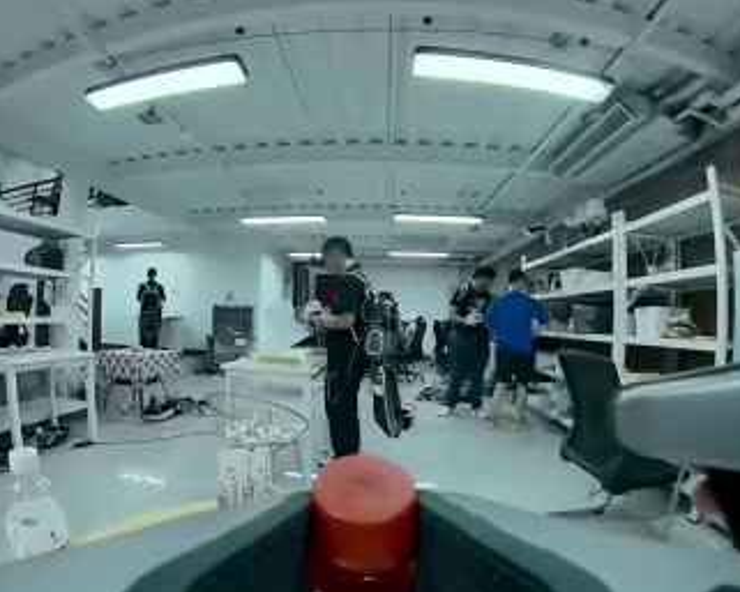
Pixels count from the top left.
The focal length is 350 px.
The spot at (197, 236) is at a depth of 4.76m.
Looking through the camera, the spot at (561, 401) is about 3.34m away.
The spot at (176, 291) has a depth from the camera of 4.66m.
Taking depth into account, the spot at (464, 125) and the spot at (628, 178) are 1.89m apart.
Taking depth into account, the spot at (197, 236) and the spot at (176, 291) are 0.86m apart.
